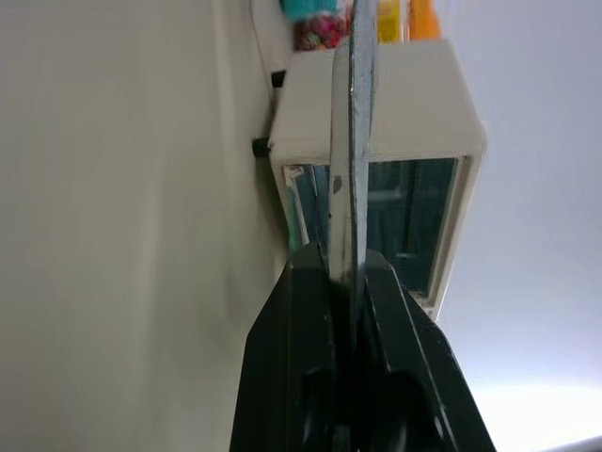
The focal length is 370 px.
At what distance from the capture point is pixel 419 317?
63mm

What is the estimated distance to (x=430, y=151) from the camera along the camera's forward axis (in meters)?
0.300

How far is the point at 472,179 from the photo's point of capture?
1.054 ft

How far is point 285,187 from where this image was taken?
33.1 cm

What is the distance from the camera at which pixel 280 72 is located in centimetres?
38.1

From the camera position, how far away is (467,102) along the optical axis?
0.324 metres
